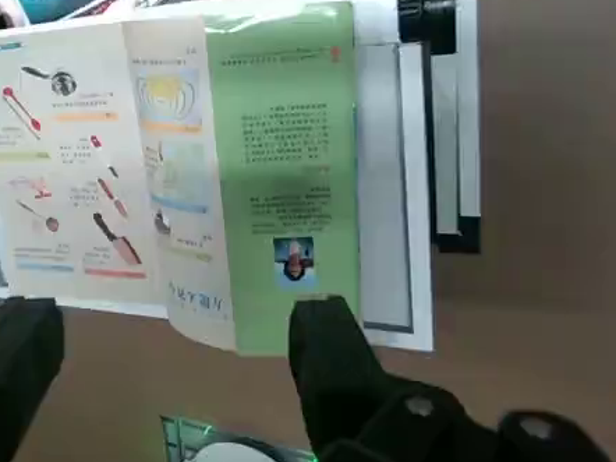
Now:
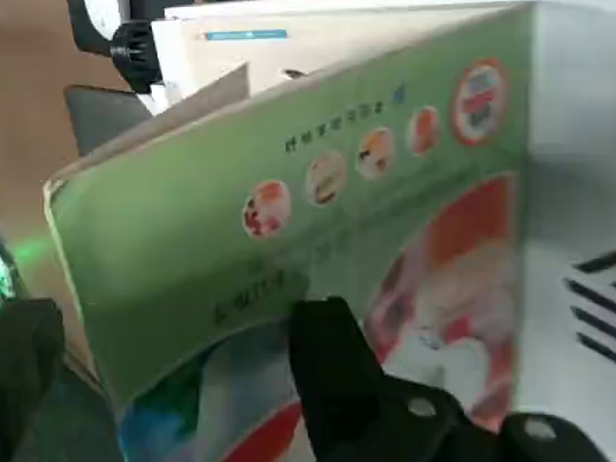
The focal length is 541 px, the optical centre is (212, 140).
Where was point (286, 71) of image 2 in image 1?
[22, 68]
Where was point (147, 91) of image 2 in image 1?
out of view
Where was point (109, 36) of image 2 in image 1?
out of view
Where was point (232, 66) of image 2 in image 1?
out of view
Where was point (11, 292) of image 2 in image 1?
out of view
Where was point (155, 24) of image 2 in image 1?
out of view
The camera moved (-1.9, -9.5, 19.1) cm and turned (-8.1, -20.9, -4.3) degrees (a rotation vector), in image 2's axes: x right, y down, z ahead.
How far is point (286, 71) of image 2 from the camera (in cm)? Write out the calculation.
Match in image 1: (22, 68)
Lens distortion: small
With the camera's turn undone = (22, 68) rotated by (8.1, 20.9, 4.3) degrees = (233, -13)
Shift in y = -13 - 71 = -84 px
Pixels from centre = -13 - 140 = -153 px
Depth = (focal length * move down - pixels from centre * move ahead) / shift = (541 * (-9.5) - (-153) * 19.1) / (-84) = (-5139.5 - (-2922.3)) / (-84) = -2217.2 / (-84) = 26.4 cm
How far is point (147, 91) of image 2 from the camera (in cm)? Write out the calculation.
Match in image 1: out of view, so can't triangulate
Estimated depth ~ 35.0 cm
